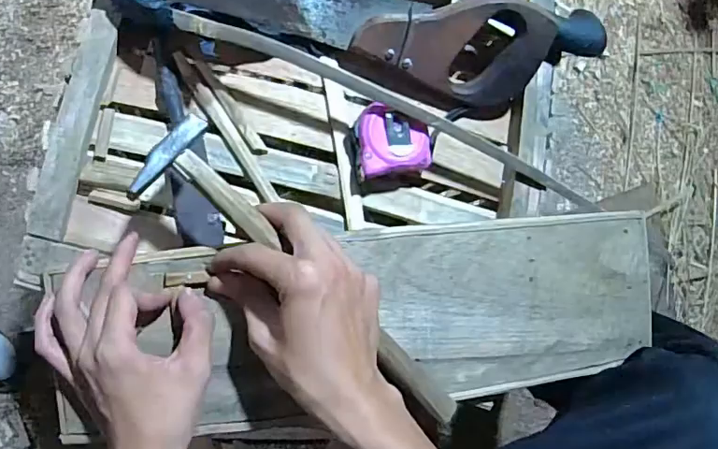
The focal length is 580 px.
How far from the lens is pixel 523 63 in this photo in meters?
0.460

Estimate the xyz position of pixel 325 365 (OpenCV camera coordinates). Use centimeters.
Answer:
(-1.8, 8.1, 32.9)

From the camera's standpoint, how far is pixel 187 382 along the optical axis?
0.337 m

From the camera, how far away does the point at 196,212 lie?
420 mm

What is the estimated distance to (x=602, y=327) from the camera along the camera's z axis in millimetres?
460

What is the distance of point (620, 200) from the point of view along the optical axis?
35.57 inches

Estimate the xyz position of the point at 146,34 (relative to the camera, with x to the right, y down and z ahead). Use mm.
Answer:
(-161, -156, 421)

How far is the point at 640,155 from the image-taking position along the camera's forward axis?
990 mm

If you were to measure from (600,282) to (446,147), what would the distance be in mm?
173

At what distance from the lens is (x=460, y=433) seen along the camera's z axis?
863mm

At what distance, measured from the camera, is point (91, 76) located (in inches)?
15.59

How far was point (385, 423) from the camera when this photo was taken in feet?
1.078

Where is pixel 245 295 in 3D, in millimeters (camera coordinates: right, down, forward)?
(-73, 46, 368)

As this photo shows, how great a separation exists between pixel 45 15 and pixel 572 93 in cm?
87.3
